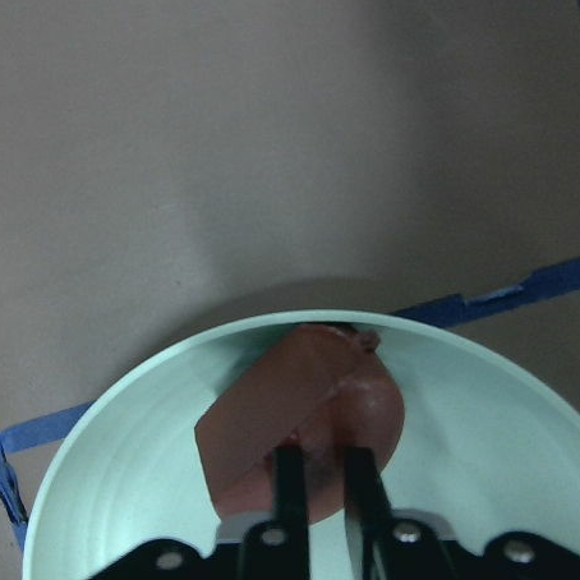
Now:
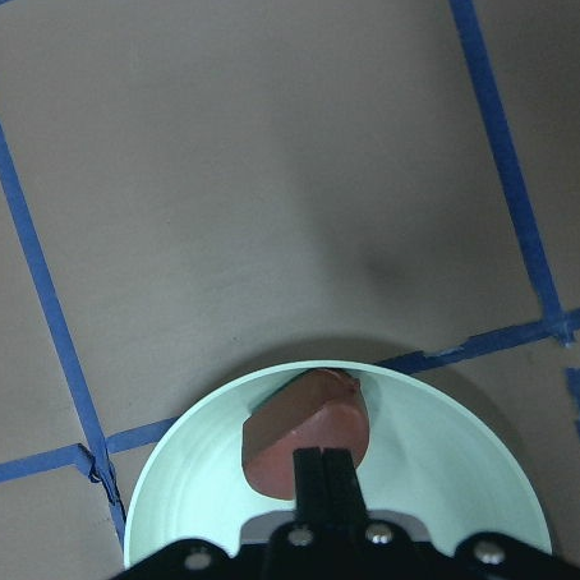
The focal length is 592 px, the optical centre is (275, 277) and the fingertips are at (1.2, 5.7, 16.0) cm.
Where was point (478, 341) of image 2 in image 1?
[545, 277]
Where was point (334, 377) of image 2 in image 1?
[336, 337]
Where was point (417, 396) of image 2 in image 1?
[463, 362]
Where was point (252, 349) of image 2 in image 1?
[204, 297]
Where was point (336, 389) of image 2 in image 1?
[343, 355]
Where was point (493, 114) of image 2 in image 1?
out of view
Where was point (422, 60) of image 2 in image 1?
out of view
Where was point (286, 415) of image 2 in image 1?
[270, 398]
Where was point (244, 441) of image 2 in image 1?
[203, 435]
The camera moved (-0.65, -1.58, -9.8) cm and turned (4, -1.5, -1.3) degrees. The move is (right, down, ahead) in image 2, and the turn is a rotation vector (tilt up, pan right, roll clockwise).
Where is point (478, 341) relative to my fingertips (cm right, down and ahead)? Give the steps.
In image 1: (545, 277)
Lens distortion: small
With the camera's turn undone = (545, 277) rotated by (-4, 1.5, 1.3) degrees = (564, 325)
Disparity in x = 564 − 478 = 86 px
Pixels from centre = 564 − 275 = 289 px
Depth = (focal length × move right − pixels from centre × move ahead) / disparity = (592 × (-0.65) − 289 × (-9.8)) / 86 = (-384.8 − (-2832.2)) / 86 = 2447.4 / 86 = 28.5 cm
Right of the camera = (x − centre x) × depth / focal length = (478 − 275) × 28.5 / 592 = 9.8 cm
Down from the camera = (y − centre y) × depth / focal length = (341 − 277) × 28.5 / 592 = 3.1 cm
Offset = (right, down, depth) − fingertips = (9.8, 3.1, 28.5) − (1.2, 5.7, 16.0) = (8.6, -2.6, 12.5) cm
Between the fingers? no
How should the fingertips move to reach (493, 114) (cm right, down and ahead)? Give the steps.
In image 1: out of view, so can't triangulate
Depth by eye ≈ 27.3 cm
Right of the camera = (x − centre x) × depth / focal length = (493 − 275) × 27.3 / 592 = 10.1 cm
Down from the camera = (y − centre y) × depth / focal length = (114 − 277) × 27.3 / 592 = -7.5 cm
Offset = (right, down, depth) − fingertips = (10.1, -7.5, 27.3) − (1.2, 5.7, 16.0) = (8.9, -13.2, 11.3) cm
Between the fingers? no
